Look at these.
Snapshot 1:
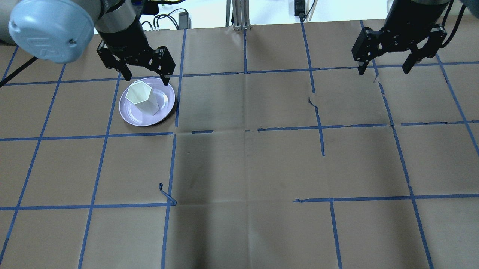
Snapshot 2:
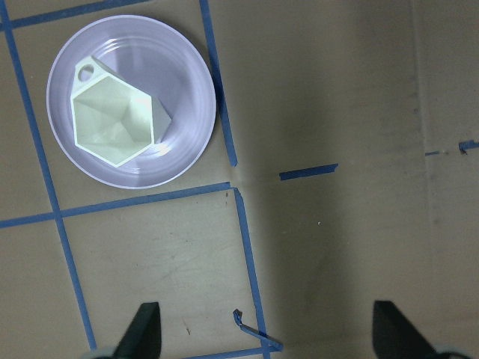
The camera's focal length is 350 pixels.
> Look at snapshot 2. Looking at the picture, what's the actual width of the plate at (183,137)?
About 20.1 cm
